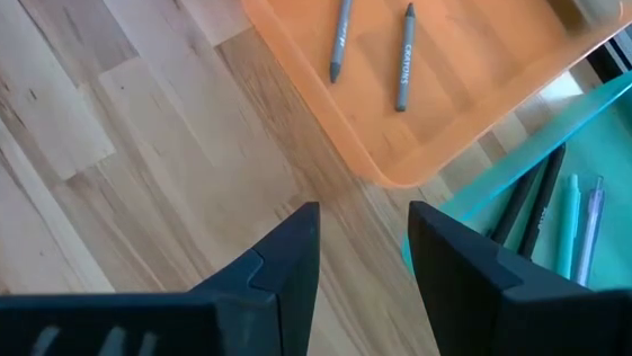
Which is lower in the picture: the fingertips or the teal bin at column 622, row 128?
the fingertips
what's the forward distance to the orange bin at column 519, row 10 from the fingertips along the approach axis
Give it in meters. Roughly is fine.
about 0.25 meters
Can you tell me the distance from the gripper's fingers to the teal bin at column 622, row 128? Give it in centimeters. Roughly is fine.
about 33 centimeters
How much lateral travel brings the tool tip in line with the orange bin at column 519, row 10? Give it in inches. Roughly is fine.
right 6 inches
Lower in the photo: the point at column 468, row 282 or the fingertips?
the point at column 468, row 282
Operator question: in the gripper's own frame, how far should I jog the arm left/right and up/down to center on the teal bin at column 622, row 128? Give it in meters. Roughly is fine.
right 0.25 meters and down 0.04 meters
